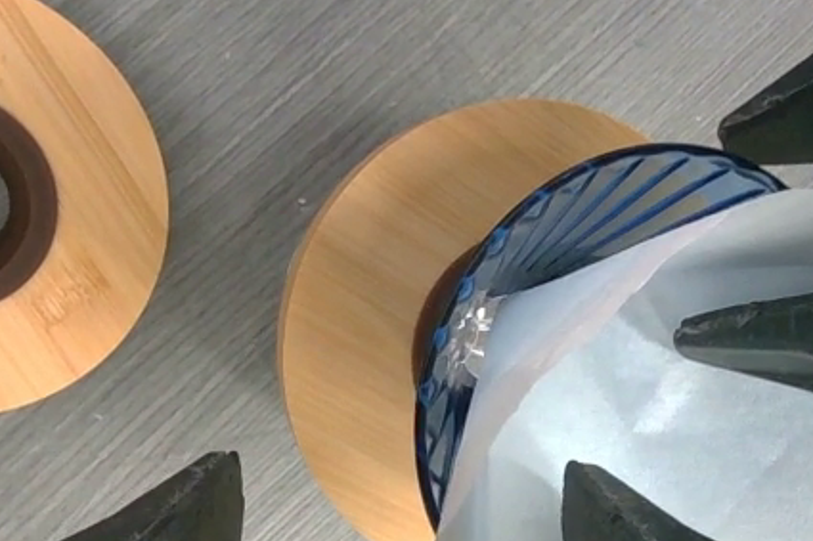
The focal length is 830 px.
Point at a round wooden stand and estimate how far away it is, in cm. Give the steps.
Position in the image: (433, 190)
Edges: (322, 484), (520, 100)
Span in the image = √((520 - 322)² + (484 - 100)²) = 432 px
True span ≈ 10.0 cm
Depth = focal length × true span / span in the image = 830 × 10.0 / 432 = 19.2 cm
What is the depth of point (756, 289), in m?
0.16
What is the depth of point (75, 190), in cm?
22.9
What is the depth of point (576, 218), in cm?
15.4
